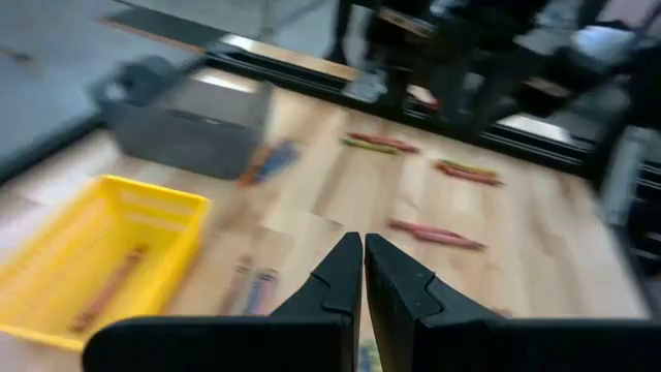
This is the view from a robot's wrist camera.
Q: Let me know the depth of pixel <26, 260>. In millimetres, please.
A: 258 millimetres
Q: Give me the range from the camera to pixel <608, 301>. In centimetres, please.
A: 38.4 centimetres
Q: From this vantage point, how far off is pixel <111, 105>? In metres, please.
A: 0.380 metres
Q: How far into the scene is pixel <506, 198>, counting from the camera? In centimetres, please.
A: 49.5 centimetres
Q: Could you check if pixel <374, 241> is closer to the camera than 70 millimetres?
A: No
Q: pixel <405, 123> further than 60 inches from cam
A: No
